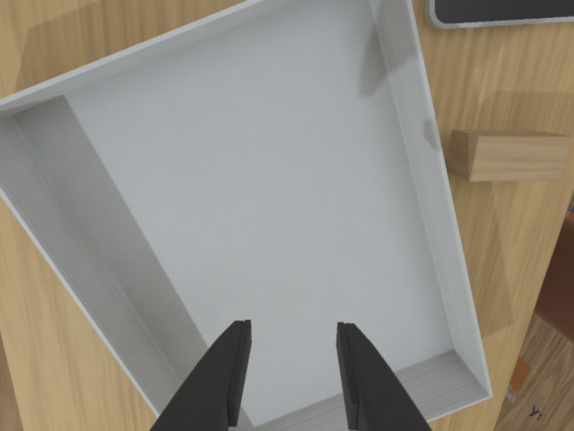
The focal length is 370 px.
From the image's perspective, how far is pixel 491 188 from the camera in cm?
23.8

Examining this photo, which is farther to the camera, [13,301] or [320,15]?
[13,301]

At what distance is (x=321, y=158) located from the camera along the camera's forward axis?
0.702 ft

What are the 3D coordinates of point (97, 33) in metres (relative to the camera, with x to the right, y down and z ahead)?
(-0.093, -0.089, 0.181)

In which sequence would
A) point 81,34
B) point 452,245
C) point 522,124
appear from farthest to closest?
1. point 522,124
2. point 452,245
3. point 81,34

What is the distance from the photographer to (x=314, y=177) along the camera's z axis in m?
0.217

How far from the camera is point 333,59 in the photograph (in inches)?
7.73

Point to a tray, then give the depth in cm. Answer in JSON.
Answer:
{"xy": [256, 206], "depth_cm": 21.8}

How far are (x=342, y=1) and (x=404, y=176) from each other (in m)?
0.102

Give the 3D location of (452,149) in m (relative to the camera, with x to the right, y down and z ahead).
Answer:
(0.099, -0.039, 0.221)

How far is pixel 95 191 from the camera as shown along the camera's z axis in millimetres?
204

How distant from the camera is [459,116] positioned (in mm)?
219

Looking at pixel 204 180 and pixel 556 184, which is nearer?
pixel 204 180

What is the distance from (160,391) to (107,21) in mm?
205

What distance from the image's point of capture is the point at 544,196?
0.245 m

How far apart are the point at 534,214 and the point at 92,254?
0.280 metres

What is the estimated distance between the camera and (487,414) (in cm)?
31.0

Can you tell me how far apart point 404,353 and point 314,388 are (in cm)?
7.2
